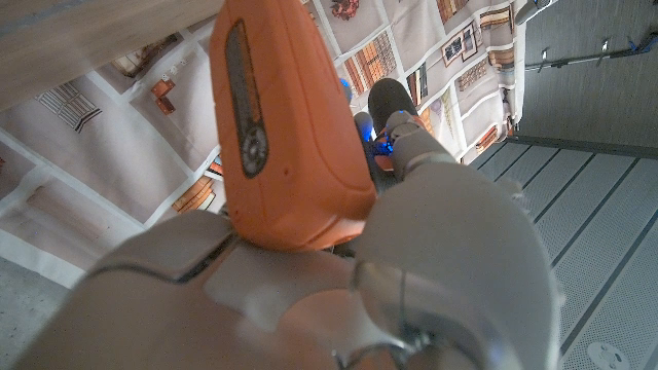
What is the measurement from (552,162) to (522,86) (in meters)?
1.094

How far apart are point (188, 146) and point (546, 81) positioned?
7.666 feet

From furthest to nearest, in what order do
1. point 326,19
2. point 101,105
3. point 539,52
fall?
point 539,52 > point 326,19 > point 101,105

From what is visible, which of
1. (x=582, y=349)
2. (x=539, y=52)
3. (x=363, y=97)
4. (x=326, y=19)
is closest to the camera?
(x=326, y=19)

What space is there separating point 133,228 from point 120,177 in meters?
0.118

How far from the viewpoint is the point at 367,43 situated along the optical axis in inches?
27.16

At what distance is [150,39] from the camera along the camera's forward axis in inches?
17.61

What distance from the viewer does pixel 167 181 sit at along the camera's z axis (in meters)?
0.561

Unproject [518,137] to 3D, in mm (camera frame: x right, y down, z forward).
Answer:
(1692, -470, 2085)

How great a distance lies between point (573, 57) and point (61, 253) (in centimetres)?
259.0

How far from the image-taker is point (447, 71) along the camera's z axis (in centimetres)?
85.2

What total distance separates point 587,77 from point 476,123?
1222mm

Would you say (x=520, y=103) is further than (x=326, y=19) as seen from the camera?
Yes

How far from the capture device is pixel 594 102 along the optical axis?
1547 mm

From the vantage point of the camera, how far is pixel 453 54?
0.844 m

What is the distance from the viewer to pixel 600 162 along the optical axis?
1.582m

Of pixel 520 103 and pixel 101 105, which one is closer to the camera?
pixel 101 105

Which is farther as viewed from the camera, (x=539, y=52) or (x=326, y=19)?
(x=539, y=52)

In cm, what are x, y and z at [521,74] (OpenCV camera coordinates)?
(83.6, -48.5, 101.3)

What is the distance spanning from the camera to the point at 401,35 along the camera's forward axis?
2.401 ft

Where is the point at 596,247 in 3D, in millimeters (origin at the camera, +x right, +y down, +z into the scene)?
(1436, 273, 1247)

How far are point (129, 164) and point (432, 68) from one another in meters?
0.939

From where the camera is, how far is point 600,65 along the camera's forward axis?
1.432 metres
